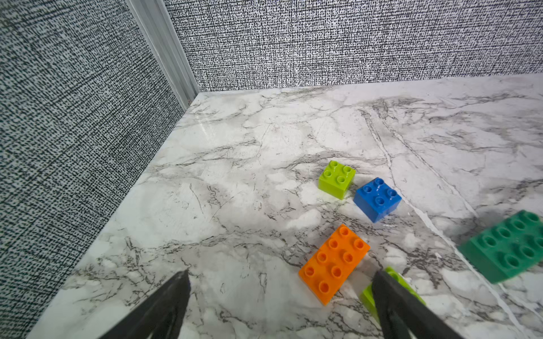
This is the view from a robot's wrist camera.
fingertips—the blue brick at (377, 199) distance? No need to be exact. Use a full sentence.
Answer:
The blue brick at (377, 199) is located 5 inches from the end effector's fingertips.
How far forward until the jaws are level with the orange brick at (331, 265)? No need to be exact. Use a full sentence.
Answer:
Along the tool axis, the orange brick at (331, 265) sits beyond the tool tip by 2 inches.
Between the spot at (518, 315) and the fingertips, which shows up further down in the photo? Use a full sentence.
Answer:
The spot at (518, 315) is further down in the photo.
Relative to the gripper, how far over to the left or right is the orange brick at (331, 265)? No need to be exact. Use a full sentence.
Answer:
Taken left-right from the claw, the orange brick at (331, 265) is located 2 inches right.
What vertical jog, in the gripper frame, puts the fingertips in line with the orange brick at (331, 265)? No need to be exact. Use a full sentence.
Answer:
In the end effector's frame, the vertical correction needed to align with the orange brick at (331, 265) is 2 inches down.
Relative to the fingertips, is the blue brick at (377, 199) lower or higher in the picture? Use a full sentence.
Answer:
In the picture, the blue brick at (377, 199) appears higher than the fingertips.
